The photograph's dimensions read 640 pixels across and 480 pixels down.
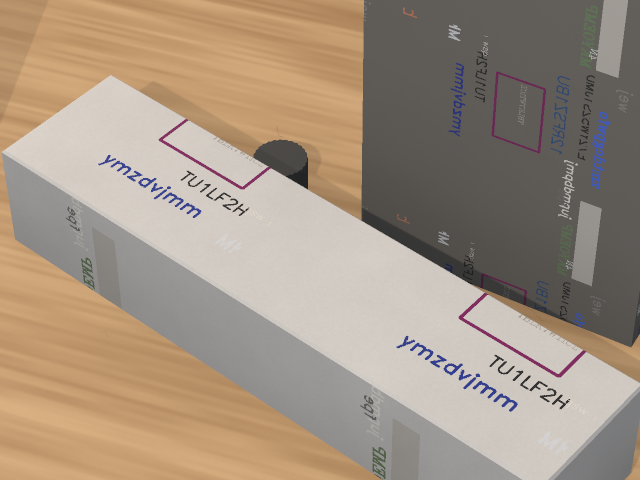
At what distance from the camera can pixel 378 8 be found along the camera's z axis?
572 millimetres

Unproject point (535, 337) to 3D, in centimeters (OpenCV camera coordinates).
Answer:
(5.9, 2.7, 55.9)

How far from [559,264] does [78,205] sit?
143 millimetres

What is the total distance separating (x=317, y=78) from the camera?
697mm

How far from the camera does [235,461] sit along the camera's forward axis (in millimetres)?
578

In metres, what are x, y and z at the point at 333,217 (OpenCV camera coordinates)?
(0.004, -0.007, 0.593)

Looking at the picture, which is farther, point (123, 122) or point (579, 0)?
point (123, 122)

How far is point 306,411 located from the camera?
579 millimetres

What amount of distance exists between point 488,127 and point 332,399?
0.293ft

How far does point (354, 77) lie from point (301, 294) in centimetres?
14.6

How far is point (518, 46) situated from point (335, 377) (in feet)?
0.338

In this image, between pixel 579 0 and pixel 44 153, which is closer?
pixel 579 0

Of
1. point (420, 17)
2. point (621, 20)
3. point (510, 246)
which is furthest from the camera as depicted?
point (510, 246)

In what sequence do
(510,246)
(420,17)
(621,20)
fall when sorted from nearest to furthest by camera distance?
1. (621,20)
2. (420,17)
3. (510,246)

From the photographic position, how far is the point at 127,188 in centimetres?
60.2

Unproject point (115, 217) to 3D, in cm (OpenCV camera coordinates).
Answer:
(-6.0, -0.7, 59.3)

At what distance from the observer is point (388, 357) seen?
55.4 centimetres

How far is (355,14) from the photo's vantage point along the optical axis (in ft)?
2.367

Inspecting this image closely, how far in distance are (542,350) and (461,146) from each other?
0.070m

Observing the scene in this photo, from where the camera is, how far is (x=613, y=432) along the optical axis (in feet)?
1.786

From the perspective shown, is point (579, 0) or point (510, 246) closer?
point (579, 0)

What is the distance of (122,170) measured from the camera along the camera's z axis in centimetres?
60.7

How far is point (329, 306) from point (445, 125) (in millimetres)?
65
